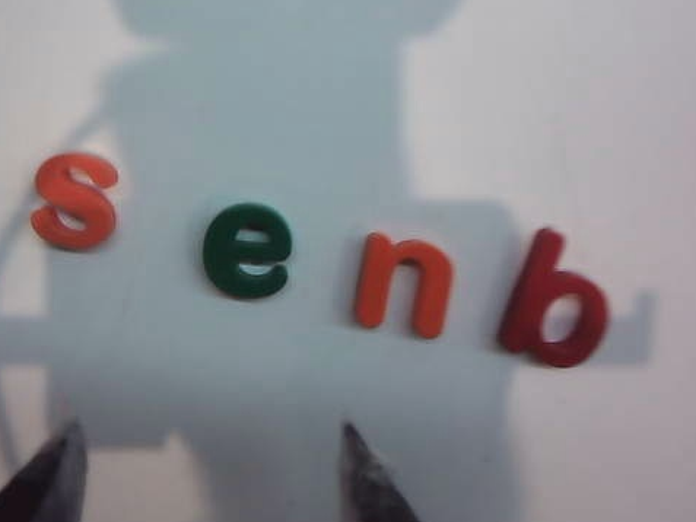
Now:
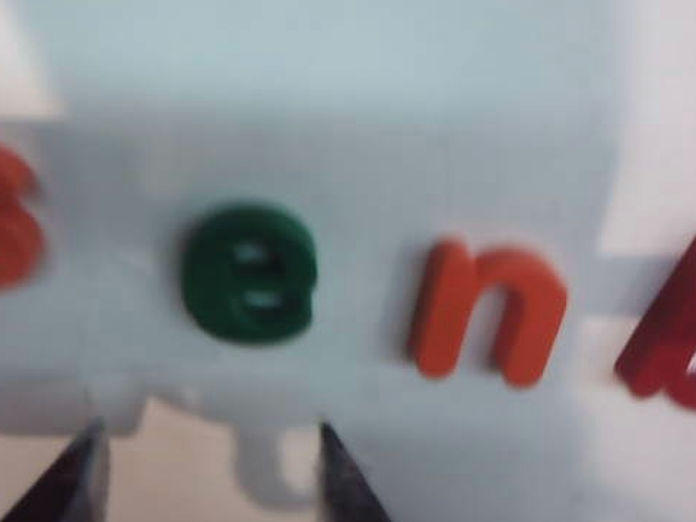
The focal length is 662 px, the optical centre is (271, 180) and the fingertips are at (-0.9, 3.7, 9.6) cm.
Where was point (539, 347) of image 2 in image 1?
[437, 303]
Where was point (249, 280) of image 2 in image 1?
[247, 250]
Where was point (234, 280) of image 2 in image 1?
[237, 250]
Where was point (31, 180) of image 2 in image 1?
[116, 178]
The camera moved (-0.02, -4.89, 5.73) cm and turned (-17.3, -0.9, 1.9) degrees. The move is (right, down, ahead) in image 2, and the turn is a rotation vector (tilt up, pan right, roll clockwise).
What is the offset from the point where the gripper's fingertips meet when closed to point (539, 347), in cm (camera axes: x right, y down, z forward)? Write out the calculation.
Match in image 1: (437, 303)
Lens distortion: small
Corrected for the turn = (437, 303) rotated by (17.3, 0.9, -1.9) degrees = (447, 96)
Shift in y = 96 - 347 = -251 px
Pixels from centre = 96 - 180 = -84 px
Depth = (focal length * move down - pixels from centre * move ahead) / shift = (662 * (-4.89) - (-84) * 5.73) / (-251) = (-3237.18 - (-481.32)) / (-251) = -2755.86 / (-251) = 11.0 cm
Right of the camera = (x - centre x) * depth / focal length = (539 - 271) * 11.0 / 662 = 4.5 cm
Down from the camera = (y - centre y) * depth / focal length = (347 - 180) * 11.0 / 662 = 2.8 cm
From the fingertips = (right, down, depth) - fingertips = (4.5, 2.8, 11.0) - (-0.9, 3.7, 9.6) = (5.4, -0.9, 1.4) cm
Between the fingers? no
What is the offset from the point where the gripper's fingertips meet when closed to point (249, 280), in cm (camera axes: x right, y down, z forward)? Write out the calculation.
Match in image 1: (247, 250)
Lens distortion: small
Corrected for the turn = (247, 250) rotated by (17.3, 0.9, -1.9) degrees = (256, 49)
Shift in y = 49 - 280 = -231 px
Pixels from centre = 49 - 180 = -131 px
Depth = (focal length * move down - pixels from centre * move ahead) / shift = (662 * (-4.89) - (-131) * 5.73) / (-231) = (-3237.18 - (-750.63)) / (-231) = -2486.55 / (-231) = 10.8 cm
Right of the camera = (x - centre x) * depth / focal length = (249 - 271) * 10.8 / 662 = -0.4 cm
Down from the camera = (y - centre y) * depth / focal length = (280 - 180) * 10.8 / 662 = 1.6 cm
From the fingertips = (right, down, depth) - fingertips = (-0.4, 1.6, 10.8) - (-0.9, 3.7, 9.6) = (0.5, -2.1, 1.2) cm
Between the fingers? no
